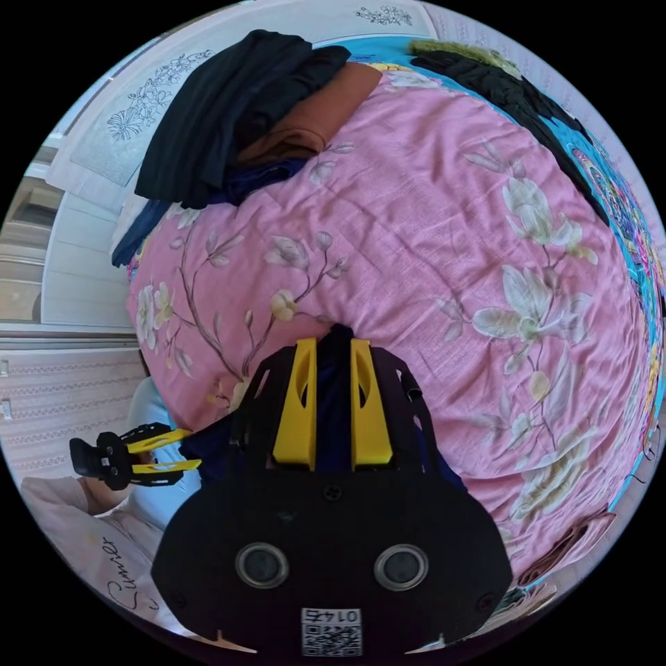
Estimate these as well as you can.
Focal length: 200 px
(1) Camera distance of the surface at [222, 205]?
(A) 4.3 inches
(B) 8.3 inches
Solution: B
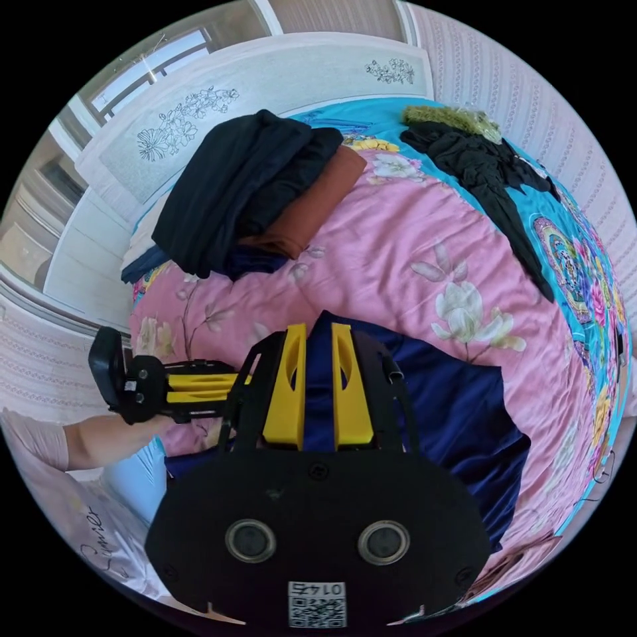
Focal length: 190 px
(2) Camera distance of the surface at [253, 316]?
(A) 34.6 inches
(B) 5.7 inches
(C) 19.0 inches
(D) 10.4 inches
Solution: D
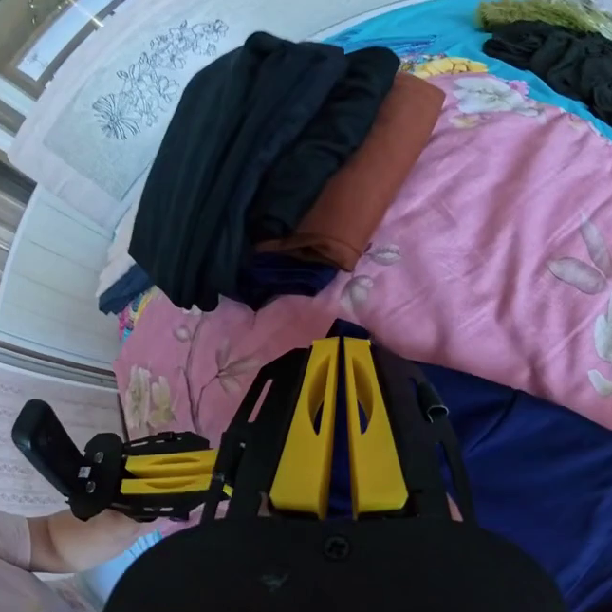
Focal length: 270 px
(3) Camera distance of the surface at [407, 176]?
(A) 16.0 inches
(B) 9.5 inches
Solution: B
